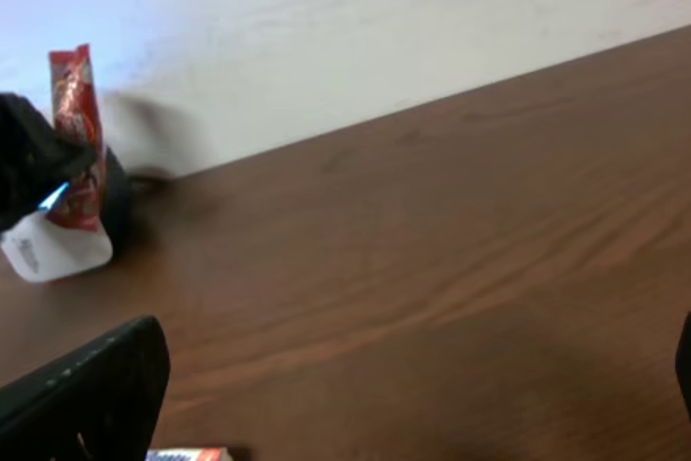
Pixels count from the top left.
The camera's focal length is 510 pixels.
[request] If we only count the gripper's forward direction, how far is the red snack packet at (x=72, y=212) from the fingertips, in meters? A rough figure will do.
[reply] 0.30 m
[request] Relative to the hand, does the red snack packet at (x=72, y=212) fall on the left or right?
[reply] Left
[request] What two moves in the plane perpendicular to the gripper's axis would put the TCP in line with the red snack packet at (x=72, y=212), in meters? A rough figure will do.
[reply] Left 0.29 m / down 0.13 m
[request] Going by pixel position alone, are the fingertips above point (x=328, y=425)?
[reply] Yes
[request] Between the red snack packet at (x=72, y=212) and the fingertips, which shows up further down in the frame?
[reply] The fingertips
